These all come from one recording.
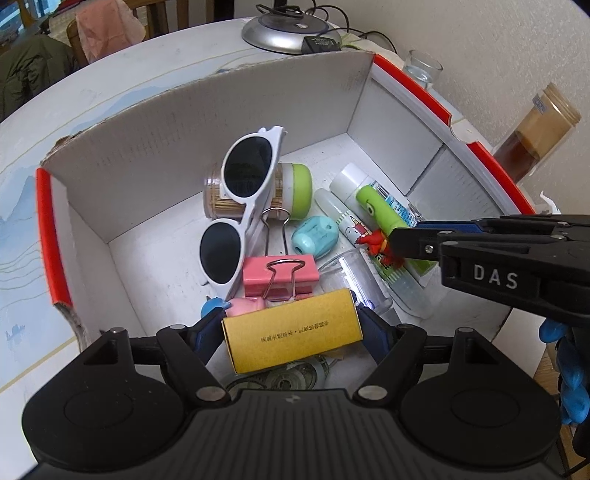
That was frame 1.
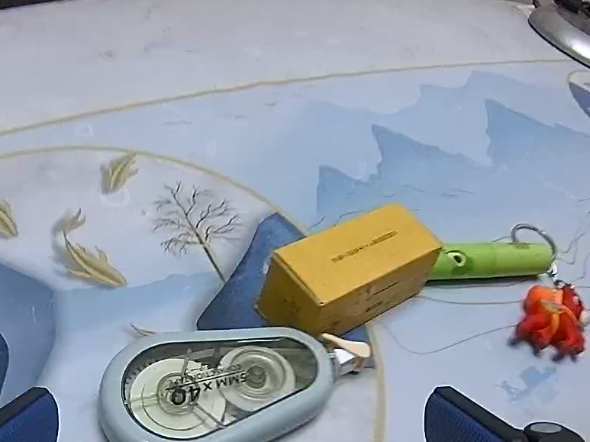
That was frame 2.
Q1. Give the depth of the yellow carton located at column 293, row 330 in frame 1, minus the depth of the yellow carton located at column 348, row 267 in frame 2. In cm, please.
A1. -8.6 centimetres

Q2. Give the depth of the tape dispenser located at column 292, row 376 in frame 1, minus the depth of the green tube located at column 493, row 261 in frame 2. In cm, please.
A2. -9.1 centimetres

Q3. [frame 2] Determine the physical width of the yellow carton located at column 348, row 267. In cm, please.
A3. Around 4.2 centimetres

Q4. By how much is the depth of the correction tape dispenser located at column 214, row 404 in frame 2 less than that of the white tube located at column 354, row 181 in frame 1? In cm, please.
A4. 3.8 centimetres

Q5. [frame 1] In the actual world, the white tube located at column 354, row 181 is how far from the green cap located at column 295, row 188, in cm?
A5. Around 5.7 centimetres

